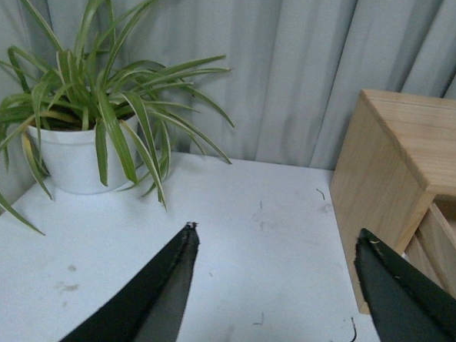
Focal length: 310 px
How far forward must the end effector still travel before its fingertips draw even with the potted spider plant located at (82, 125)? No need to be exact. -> 32 centimetres.
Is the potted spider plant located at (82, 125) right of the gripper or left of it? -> Left.
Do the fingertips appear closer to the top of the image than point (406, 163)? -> No.
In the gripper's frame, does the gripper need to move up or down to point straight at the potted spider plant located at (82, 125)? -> Down.
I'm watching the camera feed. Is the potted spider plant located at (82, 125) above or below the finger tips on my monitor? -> Above.
